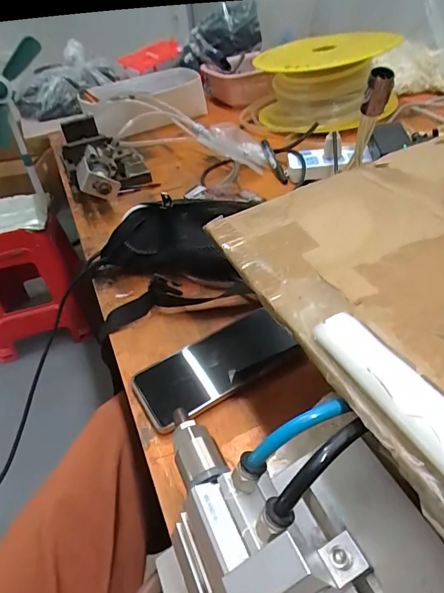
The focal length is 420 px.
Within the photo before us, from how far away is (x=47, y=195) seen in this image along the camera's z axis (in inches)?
64.25

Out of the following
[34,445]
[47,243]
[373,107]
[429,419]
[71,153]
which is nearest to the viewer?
[429,419]

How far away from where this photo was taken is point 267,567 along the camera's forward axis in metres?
0.185

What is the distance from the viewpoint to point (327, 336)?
0.758ft

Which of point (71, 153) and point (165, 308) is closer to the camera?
point (165, 308)

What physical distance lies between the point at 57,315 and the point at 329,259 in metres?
1.401

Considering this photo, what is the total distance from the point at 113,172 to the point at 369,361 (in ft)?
2.196

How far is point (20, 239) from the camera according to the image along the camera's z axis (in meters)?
1.396

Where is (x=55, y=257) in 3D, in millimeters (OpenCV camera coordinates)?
(-565, -132, 1406)

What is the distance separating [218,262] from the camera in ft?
1.635

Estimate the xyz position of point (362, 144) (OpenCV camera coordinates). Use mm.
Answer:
(139, -151, 413)

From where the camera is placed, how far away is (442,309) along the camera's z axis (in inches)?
9.50

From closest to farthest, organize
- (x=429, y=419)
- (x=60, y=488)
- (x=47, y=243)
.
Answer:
(x=429, y=419), (x=60, y=488), (x=47, y=243)

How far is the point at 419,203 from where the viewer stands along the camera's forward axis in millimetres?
334

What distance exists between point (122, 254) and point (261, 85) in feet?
2.430

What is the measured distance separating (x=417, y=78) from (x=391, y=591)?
1.088m

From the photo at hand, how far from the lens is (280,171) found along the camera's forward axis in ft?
2.400

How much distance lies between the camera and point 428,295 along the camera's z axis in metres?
0.254

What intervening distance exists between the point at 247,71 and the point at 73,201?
0.541m

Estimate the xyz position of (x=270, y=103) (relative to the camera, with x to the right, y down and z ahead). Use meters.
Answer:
(0.118, -0.466, 1.007)

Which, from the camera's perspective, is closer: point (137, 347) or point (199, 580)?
point (199, 580)

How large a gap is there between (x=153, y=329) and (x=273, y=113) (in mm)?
703

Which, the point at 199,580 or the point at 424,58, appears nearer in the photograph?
the point at 199,580
